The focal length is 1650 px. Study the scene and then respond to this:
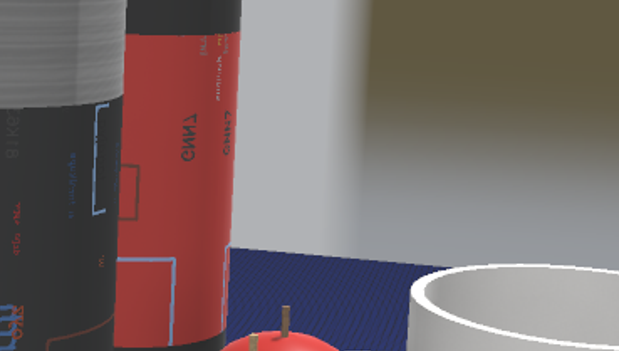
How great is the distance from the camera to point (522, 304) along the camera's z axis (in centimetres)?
41.9

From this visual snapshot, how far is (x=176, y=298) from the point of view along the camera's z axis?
0.581 metres

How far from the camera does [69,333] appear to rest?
0.385m

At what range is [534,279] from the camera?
41.8 centimetres

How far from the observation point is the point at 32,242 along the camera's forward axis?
0.373 metres

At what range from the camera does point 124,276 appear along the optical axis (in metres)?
0.573

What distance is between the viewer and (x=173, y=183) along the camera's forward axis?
572 mm

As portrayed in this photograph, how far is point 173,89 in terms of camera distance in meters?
0.566
